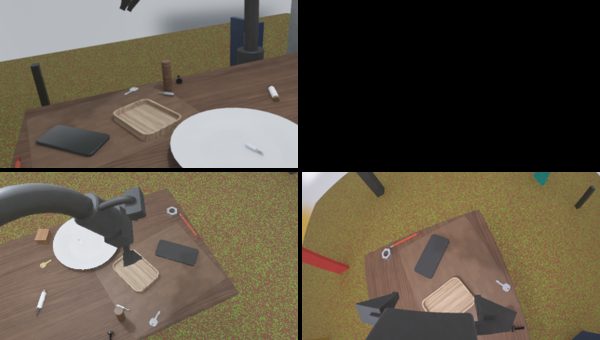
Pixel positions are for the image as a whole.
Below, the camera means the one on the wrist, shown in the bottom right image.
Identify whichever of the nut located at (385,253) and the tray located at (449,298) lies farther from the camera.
The farther one is the nut.
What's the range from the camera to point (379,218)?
That's 168 centimeters.
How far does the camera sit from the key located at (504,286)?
37 centimeters, roughly.
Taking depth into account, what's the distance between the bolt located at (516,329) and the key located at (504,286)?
Roughly 14 centimeters.
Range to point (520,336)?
31 centimeters from the camera.
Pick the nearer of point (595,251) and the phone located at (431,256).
It's the phone located at (431,256).
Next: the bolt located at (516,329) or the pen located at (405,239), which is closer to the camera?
Closer: the bolt
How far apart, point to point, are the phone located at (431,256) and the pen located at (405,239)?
Roughly 13 centimeters in a straight line.
